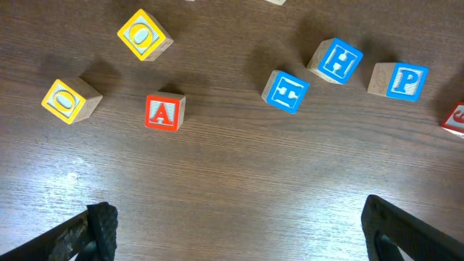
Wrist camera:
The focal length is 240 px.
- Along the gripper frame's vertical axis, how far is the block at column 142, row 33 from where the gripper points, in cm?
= up by 5.9
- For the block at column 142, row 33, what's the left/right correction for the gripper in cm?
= left by 7.4
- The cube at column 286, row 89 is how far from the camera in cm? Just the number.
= 20.8
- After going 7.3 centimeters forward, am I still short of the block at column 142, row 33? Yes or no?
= Yes
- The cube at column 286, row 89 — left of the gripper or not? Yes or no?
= No
